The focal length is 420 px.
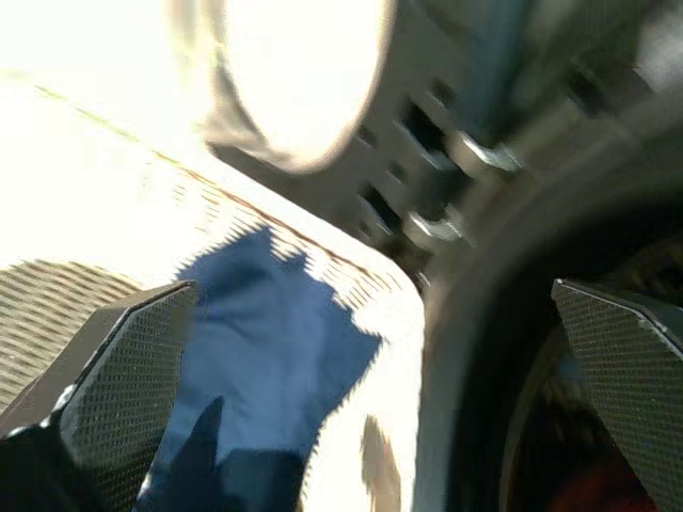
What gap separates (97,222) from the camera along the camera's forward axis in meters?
0.25

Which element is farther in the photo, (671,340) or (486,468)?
(486,468)

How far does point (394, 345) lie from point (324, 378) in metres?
0.05

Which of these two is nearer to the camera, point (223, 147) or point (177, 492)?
point (177, 492)

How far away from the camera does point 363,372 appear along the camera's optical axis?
0.25m

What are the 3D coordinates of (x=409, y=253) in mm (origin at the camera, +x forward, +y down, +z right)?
(254, -1, 43)

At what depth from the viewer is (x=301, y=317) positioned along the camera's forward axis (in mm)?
252

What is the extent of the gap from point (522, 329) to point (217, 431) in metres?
0.17

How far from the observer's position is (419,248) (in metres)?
0.25

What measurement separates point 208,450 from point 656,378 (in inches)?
7.77

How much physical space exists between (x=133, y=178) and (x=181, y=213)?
3.3cm

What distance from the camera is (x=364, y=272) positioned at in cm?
26.0

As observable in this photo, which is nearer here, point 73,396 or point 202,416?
point 73,396

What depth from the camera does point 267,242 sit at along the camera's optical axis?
253mm

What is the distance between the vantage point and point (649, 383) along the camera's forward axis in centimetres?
7.4

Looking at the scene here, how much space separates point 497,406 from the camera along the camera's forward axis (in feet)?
0.79

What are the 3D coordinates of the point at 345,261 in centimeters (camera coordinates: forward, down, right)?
(25.8, 0.4, 0.4)

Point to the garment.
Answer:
[267, 364]
